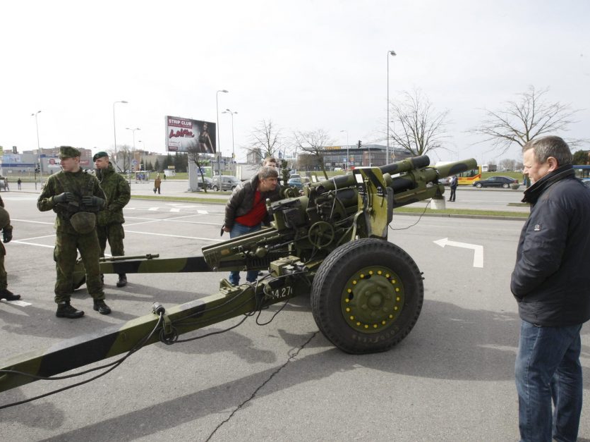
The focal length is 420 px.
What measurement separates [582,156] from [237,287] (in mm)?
54899

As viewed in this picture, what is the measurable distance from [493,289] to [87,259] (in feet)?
16.8

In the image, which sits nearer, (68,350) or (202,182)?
(68,350)

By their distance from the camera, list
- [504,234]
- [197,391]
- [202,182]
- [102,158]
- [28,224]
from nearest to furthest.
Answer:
[197,391]
[102,158]
[504,234]
[28,224]
[202,182]

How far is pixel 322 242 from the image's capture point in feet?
14.4

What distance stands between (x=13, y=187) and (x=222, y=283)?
164ft

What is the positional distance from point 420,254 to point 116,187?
215 inches

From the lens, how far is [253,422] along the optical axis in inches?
107

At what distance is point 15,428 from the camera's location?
265 centimetres

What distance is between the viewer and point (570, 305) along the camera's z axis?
2185mm

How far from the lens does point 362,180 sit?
4096 millimetres

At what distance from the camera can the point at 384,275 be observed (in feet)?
11.7

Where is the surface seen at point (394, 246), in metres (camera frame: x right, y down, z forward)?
(0.86, 0.22, 3.64)

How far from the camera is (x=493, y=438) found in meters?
2.57

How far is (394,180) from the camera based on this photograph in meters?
4.92

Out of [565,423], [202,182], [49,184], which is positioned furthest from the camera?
[202,182]

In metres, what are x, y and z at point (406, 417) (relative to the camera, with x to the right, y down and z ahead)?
(0.73, 1.29, 2.77)

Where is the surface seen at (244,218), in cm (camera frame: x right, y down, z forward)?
(-64, -3, 531)

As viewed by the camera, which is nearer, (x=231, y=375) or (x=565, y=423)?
(x=565, y=423)

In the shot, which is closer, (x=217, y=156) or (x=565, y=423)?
(x=565, y=423)

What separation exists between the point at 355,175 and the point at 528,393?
246cm

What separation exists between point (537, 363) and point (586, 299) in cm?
41

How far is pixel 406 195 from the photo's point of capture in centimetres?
491
